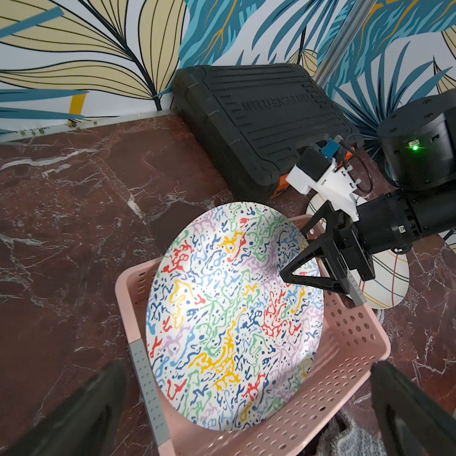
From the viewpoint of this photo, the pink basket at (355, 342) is 374 mm away.
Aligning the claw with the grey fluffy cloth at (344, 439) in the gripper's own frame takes 120 mm right and 269 mm down.
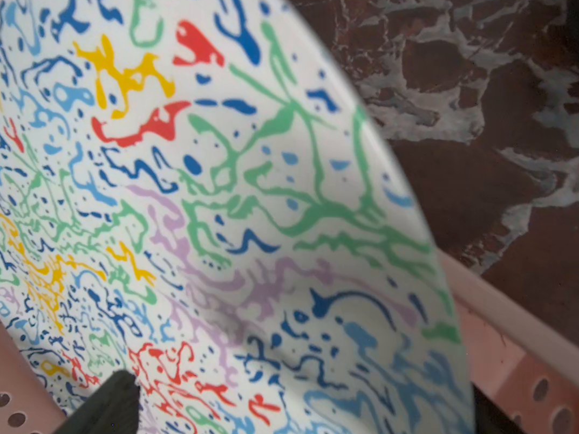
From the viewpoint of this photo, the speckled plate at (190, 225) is 96 mm away.
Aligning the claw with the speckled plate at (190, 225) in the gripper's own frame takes 25 mm left and 35 mm up.
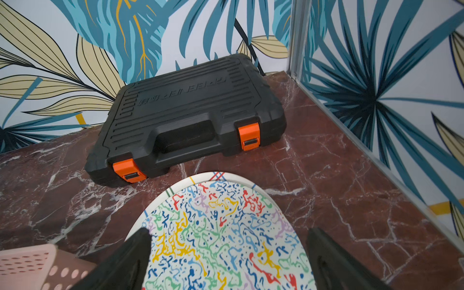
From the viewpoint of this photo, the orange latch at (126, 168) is 286 mm away.
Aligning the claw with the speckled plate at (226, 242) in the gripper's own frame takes 4 mm left and 132 mm down.
